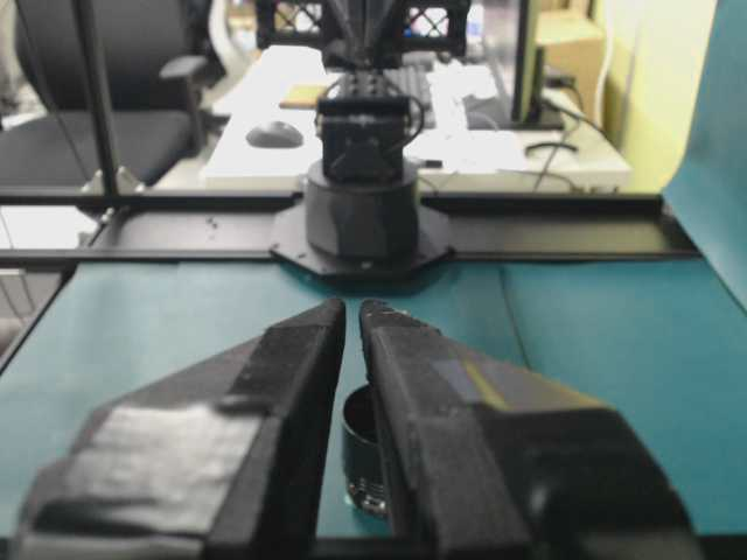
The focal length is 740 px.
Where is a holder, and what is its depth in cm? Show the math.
Location: (368, 461)
Endpoints: (352, 392), (368, 512)
Span in pixels = sqrt((368 - 352)^2 + (512 - 392)^2) = 121 px
Physical span ≈ 8.1 cm
Distance = focal length * physical span / span in pixels = 740 * 8.1 / 121 = 49.5 cm
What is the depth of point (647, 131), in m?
1.788
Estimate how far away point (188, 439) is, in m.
0.061
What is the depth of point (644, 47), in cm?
177.2
